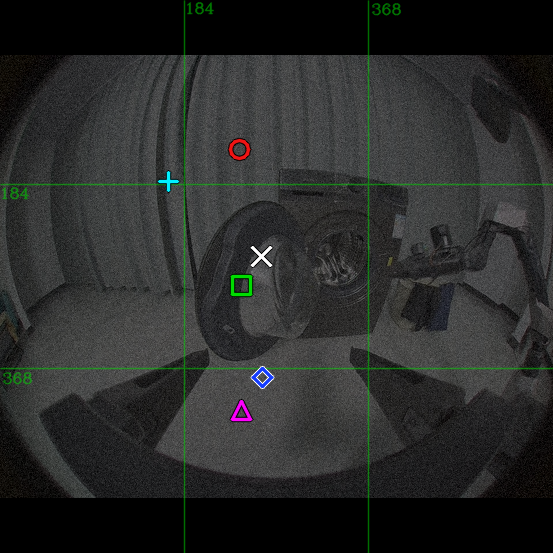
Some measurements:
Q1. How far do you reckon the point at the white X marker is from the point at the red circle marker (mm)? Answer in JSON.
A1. {"answer_mm": 1011}

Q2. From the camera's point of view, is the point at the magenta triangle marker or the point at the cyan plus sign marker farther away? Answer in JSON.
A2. {"answer": "point at the cyan plus sign marker"}

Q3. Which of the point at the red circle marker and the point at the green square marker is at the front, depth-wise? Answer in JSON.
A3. {"answer": "point at the green square marker"}

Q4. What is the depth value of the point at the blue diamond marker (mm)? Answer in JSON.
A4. {"answer_mm": 603}

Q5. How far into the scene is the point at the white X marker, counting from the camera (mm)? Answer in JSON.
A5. {"answer_mm": 320}

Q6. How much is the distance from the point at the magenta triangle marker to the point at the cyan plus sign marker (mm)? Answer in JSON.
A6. {"answer_mm": 1472}

